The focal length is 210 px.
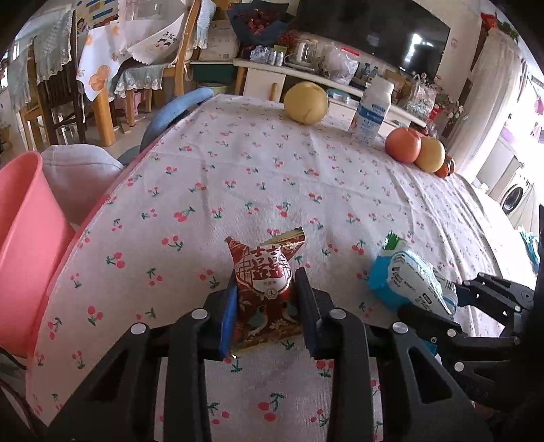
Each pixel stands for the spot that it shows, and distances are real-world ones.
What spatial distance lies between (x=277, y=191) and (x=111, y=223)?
15.5cm

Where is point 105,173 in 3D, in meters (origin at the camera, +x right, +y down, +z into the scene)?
(-0.187, -0.055, 0.180)

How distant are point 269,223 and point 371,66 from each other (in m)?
1.659

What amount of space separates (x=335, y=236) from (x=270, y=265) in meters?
0.090

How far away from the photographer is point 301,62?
3.308ft

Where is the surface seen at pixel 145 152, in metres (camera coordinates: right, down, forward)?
(-0.149, -0.084, 0.209)

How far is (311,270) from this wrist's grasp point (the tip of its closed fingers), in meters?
0.036

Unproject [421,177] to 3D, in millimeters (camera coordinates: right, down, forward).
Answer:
(296, -86, 319)

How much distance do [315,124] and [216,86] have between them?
3.911ft

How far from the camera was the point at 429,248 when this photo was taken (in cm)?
19.1

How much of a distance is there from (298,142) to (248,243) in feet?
0.630

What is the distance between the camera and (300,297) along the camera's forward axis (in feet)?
0.319

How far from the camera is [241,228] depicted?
161mm

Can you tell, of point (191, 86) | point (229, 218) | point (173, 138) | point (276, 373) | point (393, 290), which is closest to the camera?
point (276, 373)

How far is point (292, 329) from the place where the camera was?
0.100m

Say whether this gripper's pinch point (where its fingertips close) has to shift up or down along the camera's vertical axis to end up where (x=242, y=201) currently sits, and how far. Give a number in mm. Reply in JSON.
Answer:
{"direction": "up", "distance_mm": 53}

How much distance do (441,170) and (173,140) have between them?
0.533m

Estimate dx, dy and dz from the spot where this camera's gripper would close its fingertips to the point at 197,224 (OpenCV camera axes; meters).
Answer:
(-0.055, -0.033, 0.024)

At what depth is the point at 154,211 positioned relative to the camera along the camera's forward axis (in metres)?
0.154

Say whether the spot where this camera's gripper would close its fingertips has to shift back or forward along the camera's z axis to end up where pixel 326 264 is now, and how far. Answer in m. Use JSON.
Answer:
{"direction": "forward", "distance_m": 0.023}

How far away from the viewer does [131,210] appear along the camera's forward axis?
14.9 cm

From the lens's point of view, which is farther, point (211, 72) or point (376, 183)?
point (211, 72)

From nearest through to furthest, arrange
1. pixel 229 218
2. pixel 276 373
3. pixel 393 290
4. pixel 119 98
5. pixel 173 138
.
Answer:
pixel 276 373 < pixel 393 290 < pixel 229 218 < pixel 173 138 < pixel 119 98

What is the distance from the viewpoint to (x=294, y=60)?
1.001 meters

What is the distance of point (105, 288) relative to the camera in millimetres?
103

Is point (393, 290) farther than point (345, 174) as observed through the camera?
No

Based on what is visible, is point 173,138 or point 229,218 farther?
point 173,138
